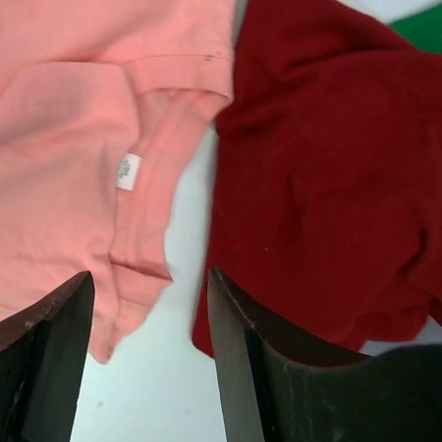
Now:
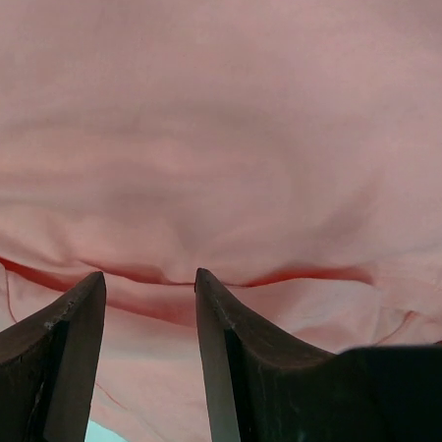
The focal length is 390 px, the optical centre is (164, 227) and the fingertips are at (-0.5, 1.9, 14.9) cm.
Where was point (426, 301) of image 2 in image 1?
[178, 71]
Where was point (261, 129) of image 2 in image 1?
out of view
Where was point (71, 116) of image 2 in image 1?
out of view
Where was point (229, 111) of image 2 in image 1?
out of view
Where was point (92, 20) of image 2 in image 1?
out of view
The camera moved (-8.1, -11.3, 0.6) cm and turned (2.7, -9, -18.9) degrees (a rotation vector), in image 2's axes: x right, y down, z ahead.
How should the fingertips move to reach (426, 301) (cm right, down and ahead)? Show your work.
Match in image 1: (178, 71)
Lens distortion: small
Corrected for the turn = (178, 71) rotated by (-2.7, 9, 18.9) degrees = (286, 111)
Shift in y = 111 - 301 = -190 px
Pixels from centre = 111 - 227 = -116 px
Depth = (focal length × move down - pixels from centre × move ahead) / shift = (390 × (-11.3) - (-116) × 0.6) / (-190) = (-4407 - (-69.6)) / (-190) = -4337.4 / (-190) = 22.8 cm
Right of the camera ≈ 15.6 cm
Down from the camera ≈ 4.3 cm
Offset = (right, down, depth) - fingertips = (15.6, 4.3, 22.8) - (-0.5, 1.9, 14.9) = (16.1, 2.4, 7.9) cm
Would closing now pinch that exact spot? no
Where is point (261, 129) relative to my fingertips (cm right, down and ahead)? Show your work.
Match in image 1: out of view, so can't triangulate
Estimated depth ≈ 18.5 cm
Right of the camera = (x - centre x) × depth / focal length = (261 - 164) × 18.5 / 390 = 4.6 cm
Down from the camera = (y - centre y) × depth / focal length = (129 - 227) × 18.5 / 390 = -4.6 cm
Offset = (right, down, depth) - fingertips = (4.6, -4.6, 18.5) - (-0.5, 1.9, 14.9) = (5.1, -6.5, 3.6) cm
Would closing now pinch that exact spot? no
